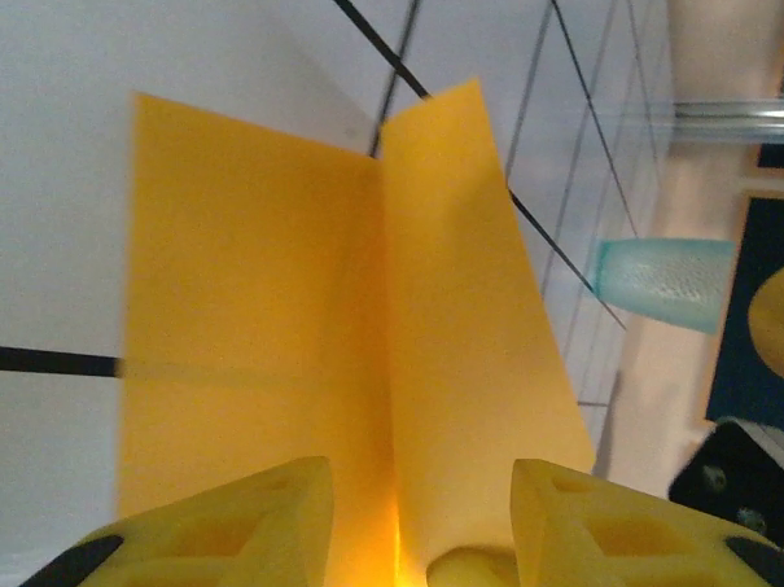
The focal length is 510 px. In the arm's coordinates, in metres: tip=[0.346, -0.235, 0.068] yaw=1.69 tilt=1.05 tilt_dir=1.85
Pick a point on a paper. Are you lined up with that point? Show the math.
Paper: pixel (298, 306)
Where the gripper would land if lowered vertically: (213, 401)
Offset right in the picture ≈ 0.030 m
Offset up in the picture ≈ 0.016 m
Picture right, in the arm's axes = (cos(yaw), sin(yaw)) = (cos(1.69), sin(1.69)) = (-0.119, 0.993)
Picture up, in the arm's axes = (-sin(yaw), cos(yaw)) = (-0.993, -0.119)
Move = offset right × picture right + offset up × picture up = 0.030 × (-0.119, 0.993) + 0.016 × (-0.993, -0.119) = (-0.019, 0.028) m
Target = tip + move = (0.346, -0.235) + (-0.019, 0.028) = (0.327, -0.207) m
Distance to move = √((-0.019)² + 0.028²) = 0.034 m
Lined up (within 0.02 m)? 0.034 ≥ 0.02, so no
